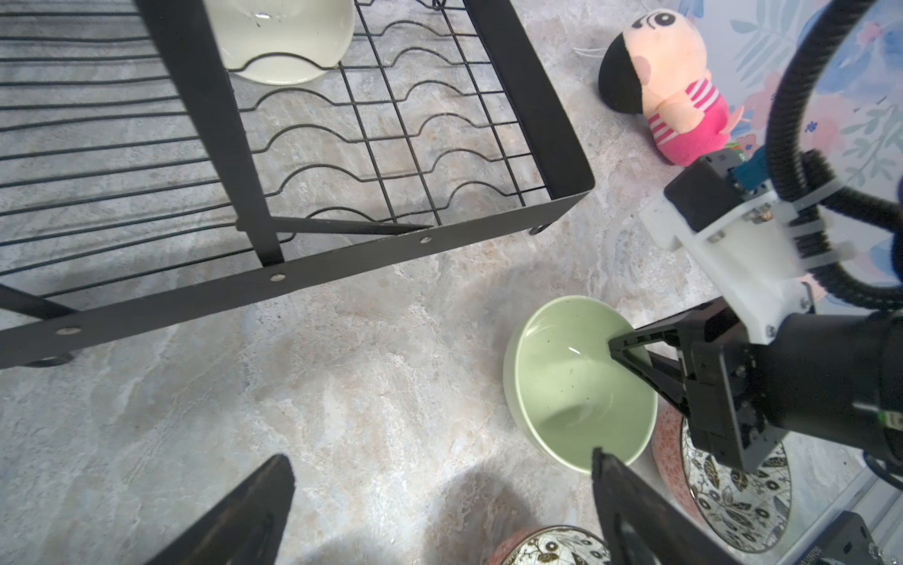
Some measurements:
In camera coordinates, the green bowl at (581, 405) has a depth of 0.27m.
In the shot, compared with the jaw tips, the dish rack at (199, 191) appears higher.
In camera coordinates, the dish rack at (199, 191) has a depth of 0.24m.
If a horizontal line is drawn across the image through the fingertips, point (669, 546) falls below it.
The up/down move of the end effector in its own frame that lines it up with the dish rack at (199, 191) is 0.04m up.
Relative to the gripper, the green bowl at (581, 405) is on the right.
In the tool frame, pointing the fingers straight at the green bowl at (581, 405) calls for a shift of 0.11m right and 0.11m down.
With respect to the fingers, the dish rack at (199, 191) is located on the left.
